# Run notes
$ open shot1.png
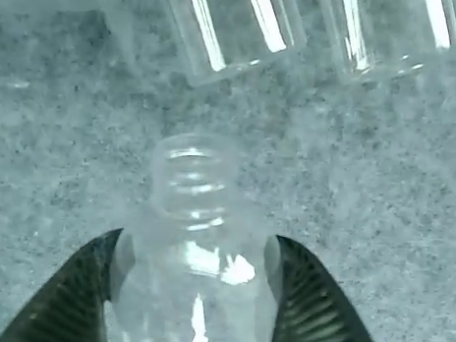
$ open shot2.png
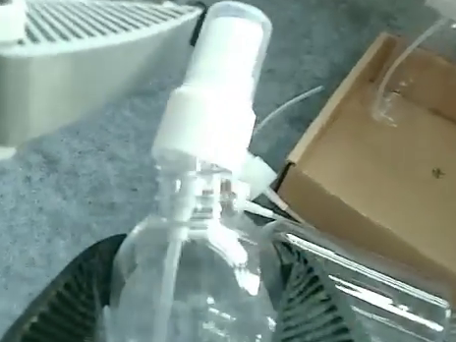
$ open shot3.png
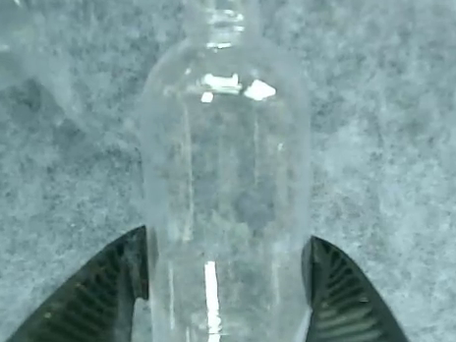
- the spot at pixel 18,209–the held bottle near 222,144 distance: 6 centimeters
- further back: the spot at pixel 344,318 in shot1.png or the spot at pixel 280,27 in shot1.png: the spot at pixel 280,27 in shot1.png
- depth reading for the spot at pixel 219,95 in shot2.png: 10 centimeters
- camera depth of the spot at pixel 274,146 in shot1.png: 18 centimeters
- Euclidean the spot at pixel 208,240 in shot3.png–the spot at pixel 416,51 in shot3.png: 8 centimeters
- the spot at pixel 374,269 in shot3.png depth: 14 centimeters
